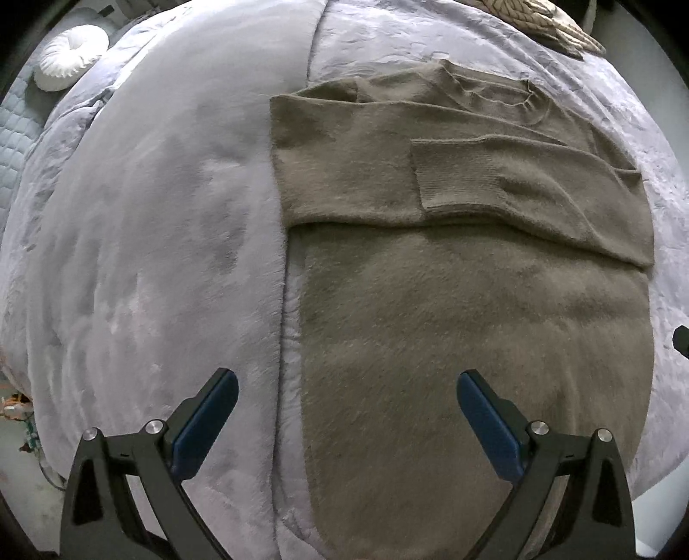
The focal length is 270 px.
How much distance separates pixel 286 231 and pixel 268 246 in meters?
0.019

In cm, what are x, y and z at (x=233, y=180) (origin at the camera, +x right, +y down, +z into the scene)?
(-10.3, -10.3, 20.8)

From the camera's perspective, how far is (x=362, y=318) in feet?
0.630

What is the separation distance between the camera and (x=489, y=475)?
0.154 metres

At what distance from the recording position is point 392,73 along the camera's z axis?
22.5 centimetres

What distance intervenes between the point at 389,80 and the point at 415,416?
1.093 ft

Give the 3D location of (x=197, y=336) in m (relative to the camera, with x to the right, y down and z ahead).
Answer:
(-0.122, 0.034, 0.190)

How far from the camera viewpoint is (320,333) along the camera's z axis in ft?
0.640

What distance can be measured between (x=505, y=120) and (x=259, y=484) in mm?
431

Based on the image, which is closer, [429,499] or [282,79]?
[429,499]

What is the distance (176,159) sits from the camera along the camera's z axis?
0.676 ft

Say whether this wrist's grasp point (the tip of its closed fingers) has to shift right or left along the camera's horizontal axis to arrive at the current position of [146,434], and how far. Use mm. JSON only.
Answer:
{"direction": "left", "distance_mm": 61}

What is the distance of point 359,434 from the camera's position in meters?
0.177

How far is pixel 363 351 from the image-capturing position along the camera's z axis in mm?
188

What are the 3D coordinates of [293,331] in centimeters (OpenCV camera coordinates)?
(-4.1, 2.8, 19.9)

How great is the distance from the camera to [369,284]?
0.196 m

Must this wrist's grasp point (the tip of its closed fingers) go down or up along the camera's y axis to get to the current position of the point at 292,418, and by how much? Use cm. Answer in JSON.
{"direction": "down", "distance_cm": 6.4}

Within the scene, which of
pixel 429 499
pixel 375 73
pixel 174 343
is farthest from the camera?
pixel 375 73

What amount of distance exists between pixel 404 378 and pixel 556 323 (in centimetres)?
14.1

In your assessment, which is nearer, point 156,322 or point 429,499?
point 429,499

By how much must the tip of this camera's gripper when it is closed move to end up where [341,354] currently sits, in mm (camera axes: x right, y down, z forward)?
(-4, 9, 59)

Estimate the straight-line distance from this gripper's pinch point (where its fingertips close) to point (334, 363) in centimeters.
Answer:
6.1

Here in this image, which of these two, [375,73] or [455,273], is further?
[375,73]

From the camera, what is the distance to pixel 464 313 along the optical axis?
0.185 m

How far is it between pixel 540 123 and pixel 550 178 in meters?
0.087

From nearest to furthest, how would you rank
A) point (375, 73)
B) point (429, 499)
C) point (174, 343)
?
1. point (429, 499)
2. point (174, 343)
3. point (375, 73)

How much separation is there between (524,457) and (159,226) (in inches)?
11.67
